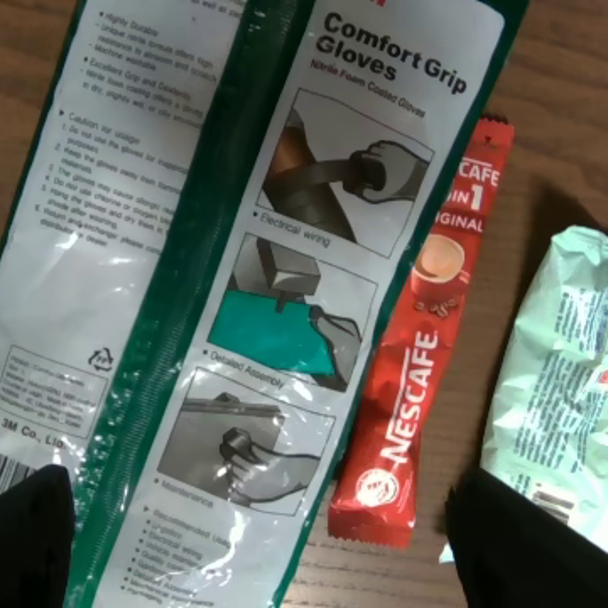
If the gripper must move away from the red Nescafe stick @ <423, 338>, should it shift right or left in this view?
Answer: Left
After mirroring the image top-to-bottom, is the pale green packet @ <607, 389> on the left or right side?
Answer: Right
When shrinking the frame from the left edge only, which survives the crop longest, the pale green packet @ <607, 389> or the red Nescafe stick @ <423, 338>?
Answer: The pale green packet
